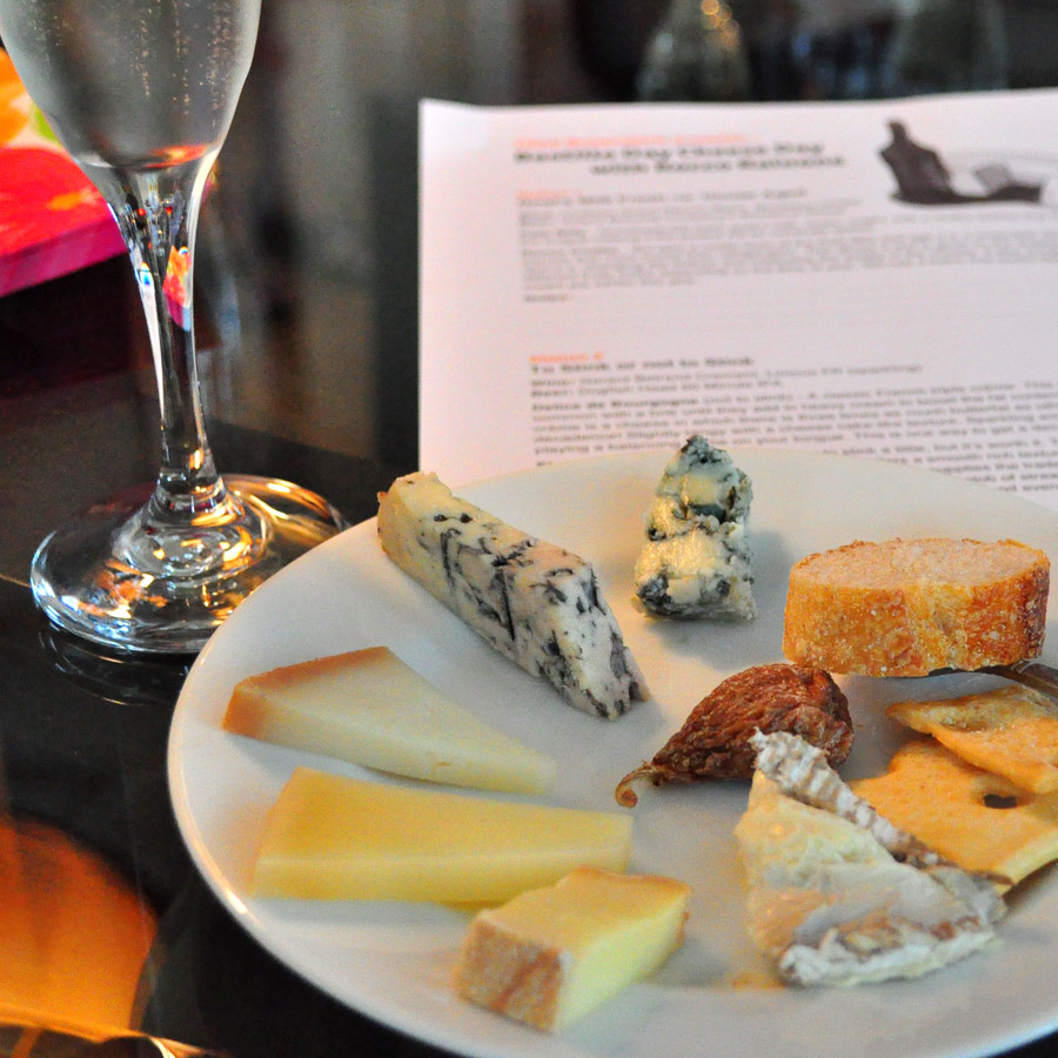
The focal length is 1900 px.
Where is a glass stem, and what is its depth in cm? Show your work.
Position in the image: (171, 328)
Edges: (156, 169), (188, 526)
Span in the image = √((188 - 156)² + (526 - 169)²) = 358 px
Actual span ≈ 7.9 cm
Distance = focal length · actual span / span in the image = 1900 · 7.9 / 358 = 41.9 cm
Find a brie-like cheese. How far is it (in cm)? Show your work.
Position in the image: (848, 888)
Edges: (744, 815), (958, 958)
Span in the image = √((958 - 744)² + (958 - 815)²) = 257 px
Actual span ≈ 4.2 cm
Distance = focal length · actual span / span in the image = 1900 · 4.2 / 257 = 31.1 cm
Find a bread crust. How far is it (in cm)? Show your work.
Position in the image: (917, 605)
Edges: (785, 615), (1046, 596)
Span in the image = √((1046 - 785)² + (615 - 596)²) = 262 px
Actual span ≈ 5.3 cm
Distance = focal length · actual span / span in the image = 1900 · 5.3 / 262 = 38.4 cm
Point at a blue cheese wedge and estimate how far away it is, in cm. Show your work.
Position in the image: (513, 593)
Edges: (388, 491), (642, 698)
Span in the image = √((642 - 388)² + (698 - 491)²) = 328 px
Actual span ≈ 6.7 cm
Distance = focal length · actual span / span in the image = 1900 · 6.7 / 328 = 38.8 cm
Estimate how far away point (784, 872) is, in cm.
31.5
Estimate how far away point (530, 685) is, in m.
0.384
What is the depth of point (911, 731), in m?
0.369
